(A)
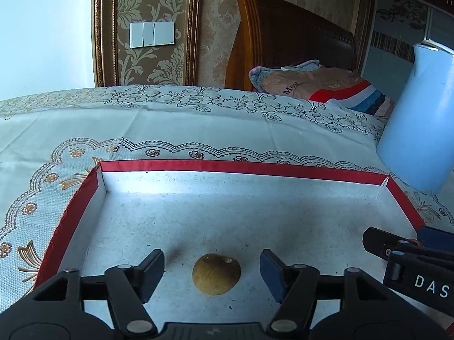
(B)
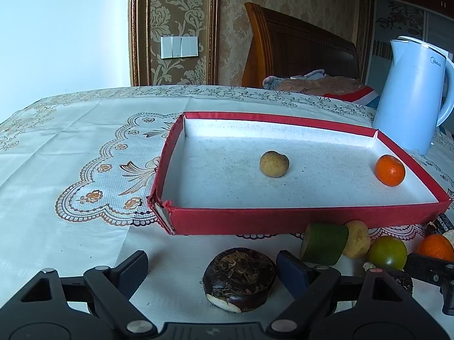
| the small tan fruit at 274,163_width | 30 mm |
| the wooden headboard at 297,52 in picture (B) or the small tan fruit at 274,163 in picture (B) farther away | The wooden headboard |
